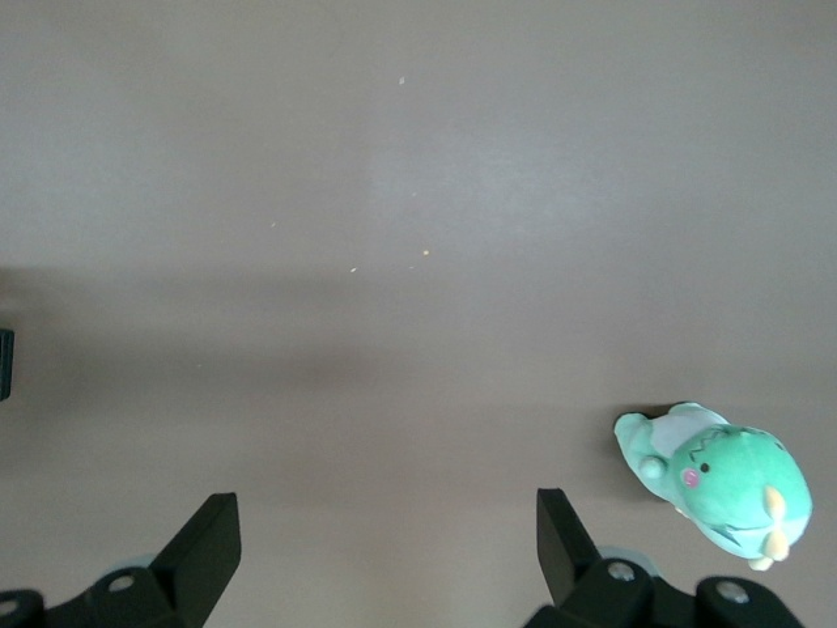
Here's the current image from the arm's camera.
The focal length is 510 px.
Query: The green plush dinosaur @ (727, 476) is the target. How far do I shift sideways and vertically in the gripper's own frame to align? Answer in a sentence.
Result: To line the gripper up with the green plush dinosaur @ (727, 476) in its own frame, it should move 273 mm to the right and 107 mm down.
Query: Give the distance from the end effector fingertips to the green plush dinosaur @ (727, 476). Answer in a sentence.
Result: The gap from the gripper tips to the green plush dinosaur @ (727, 476) is around 385 mm.
